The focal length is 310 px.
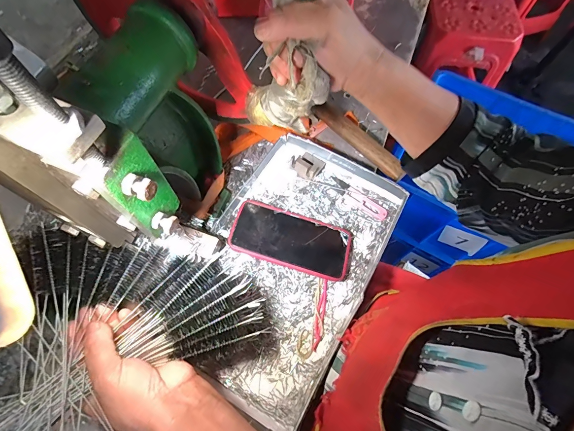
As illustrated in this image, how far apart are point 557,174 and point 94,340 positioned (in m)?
0.41

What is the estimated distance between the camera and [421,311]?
299 millimetres

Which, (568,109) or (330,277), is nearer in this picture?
(330,277)

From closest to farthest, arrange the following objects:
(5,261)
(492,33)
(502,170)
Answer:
(5,261) → (502,170) → (492,33)

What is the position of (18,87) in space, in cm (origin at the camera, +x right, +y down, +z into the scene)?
(-10.4, -5.0, 12.0)

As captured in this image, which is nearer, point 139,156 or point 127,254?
point 139,156

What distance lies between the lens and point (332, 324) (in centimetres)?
39.8

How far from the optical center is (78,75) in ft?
0.71

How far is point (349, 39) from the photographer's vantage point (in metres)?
0.24

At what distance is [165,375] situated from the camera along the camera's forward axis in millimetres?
261

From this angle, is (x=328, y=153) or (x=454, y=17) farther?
(x=454, y=17)

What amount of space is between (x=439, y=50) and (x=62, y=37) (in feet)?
3.36

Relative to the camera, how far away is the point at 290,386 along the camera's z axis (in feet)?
1.21

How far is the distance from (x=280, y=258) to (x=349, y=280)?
10.3 centimetres

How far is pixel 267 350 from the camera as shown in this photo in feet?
1.25

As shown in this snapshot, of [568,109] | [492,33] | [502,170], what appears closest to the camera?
[502,170]

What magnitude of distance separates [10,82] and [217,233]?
0.31 meters

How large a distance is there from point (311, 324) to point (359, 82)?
287 mm

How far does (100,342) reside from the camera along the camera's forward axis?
262 mm

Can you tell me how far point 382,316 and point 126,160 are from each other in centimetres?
29.5

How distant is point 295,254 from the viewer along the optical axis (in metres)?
0.41

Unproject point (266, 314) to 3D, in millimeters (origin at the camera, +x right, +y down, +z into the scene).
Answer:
(-26, 126, 394)

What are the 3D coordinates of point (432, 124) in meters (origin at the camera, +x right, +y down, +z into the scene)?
(0.145, -0.090, 0.307)
